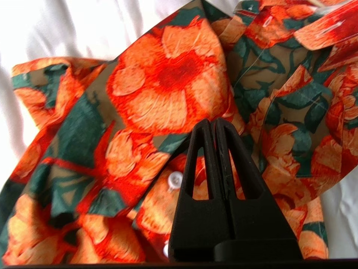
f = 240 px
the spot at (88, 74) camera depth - 21 centimeters
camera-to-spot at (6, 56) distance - 21 centimeters
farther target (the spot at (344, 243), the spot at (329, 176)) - The spot at (344, 243)
